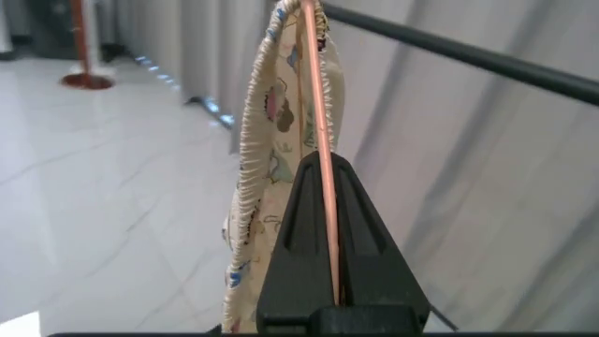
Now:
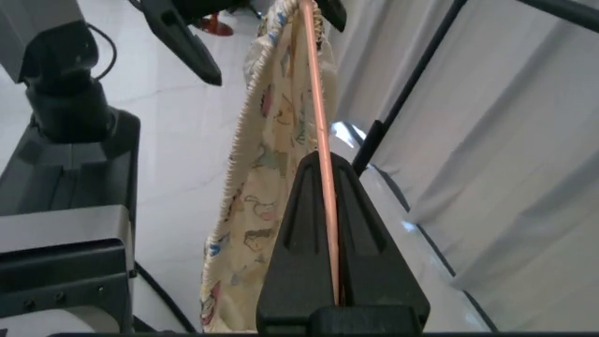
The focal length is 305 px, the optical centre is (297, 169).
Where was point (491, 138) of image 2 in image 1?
[385, 134]
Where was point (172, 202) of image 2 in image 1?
[75, 292]
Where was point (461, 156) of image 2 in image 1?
[366, 157]
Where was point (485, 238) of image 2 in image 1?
[406, 225]
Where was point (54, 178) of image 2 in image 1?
out of view
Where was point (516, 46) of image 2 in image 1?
[381, 50]
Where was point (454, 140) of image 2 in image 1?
[356, 144]
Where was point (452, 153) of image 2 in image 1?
[357, 155]
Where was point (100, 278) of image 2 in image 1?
out of view
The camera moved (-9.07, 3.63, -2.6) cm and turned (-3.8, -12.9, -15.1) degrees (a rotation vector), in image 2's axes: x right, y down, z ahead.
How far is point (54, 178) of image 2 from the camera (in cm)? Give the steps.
Match in image 1: out of view, so can't triangulate
Estimated depth: about 38.7 cm
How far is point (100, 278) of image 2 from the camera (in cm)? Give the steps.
Match in image 1: out of view, so can't triangulate
Estimated depth: about 32.7 cm
